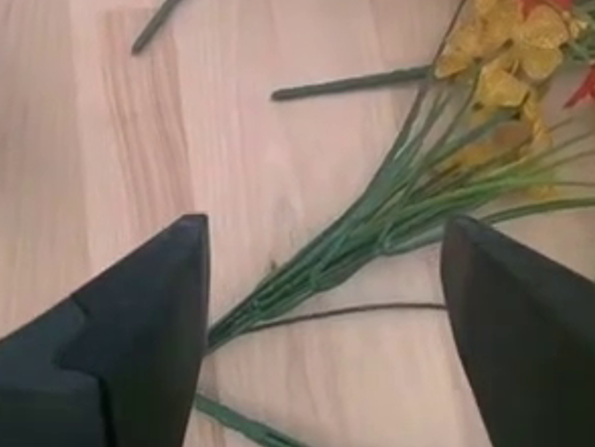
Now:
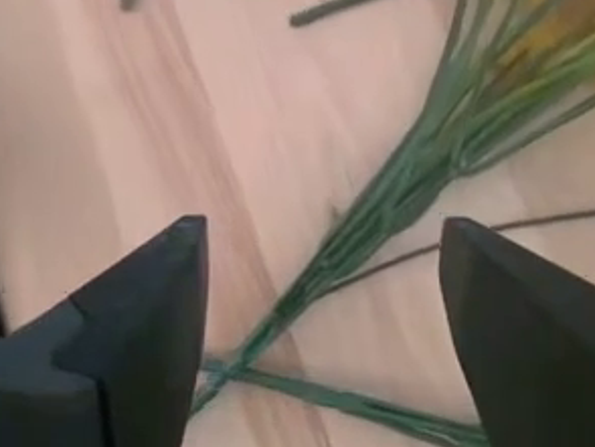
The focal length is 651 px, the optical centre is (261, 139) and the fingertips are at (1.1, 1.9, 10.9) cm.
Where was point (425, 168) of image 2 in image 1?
[355, 243]
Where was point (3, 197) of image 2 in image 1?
out of view
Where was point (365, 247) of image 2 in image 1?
[292, 298]
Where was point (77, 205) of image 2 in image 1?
[56, 212]
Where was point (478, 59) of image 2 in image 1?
[418, 162]
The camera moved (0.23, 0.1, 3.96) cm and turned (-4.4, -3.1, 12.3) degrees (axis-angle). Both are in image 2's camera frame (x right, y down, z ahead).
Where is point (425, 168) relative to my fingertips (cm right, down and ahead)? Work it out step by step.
In image 1: (355, 243)
Lens distortion: small
Corrected for the turn = (355, 243) rotated by (4.4, 3.1, -12.3) degrees = (405, 167)
Parallax in x = 405 - 425 = -20 px
Pixels from centre = 405 - 261 = 144 px
Depth = (focal length × move right - pixels from centre × move ahead) / parallax = (651 × 0.23 - 144 × 3.96) / (-20) = (149.73 - 570.24) / (-20) = -420.51 / (-20) = 21.0 cm
Right of the camera = (x - centre x) × depth / focal length = (425 - 261) × 21.0 / 651 = 5.3 cm
Down from the camera = (y - centre y) × depth / focal length = (168 - 139) × 21.0 / 651 = 0.9 cm
From the fingertips = (right, down, depth) - fingertips = (5.3, 0.9, 21.0) - (1.1, 1.9, 10.9) = (4.2, -1.0, 10.1) cm
Would closing now pinch that exact spot? no
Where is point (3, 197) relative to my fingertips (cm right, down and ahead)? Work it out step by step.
In image 1: out of view, so can't triangulate
Estimated depth ≈ 24.1 cm
Right of the camera = (x - centre x) × depth / focal length = (3 - 261) × 24.1 / 651 = -9.6 cm
Down from the camera = (y - centre y) × depth / focal length = (197 - 139) × 24.1 / 651 = 2.1 cm
From the fingertips = (right, down, depth) - fingertips = (-9.6, 2.1, 24.1) - (1.1, 1.9, 10.9) = (-10.7, 0.2, 13.2) cm
Would closing now pinch that exact spot? no
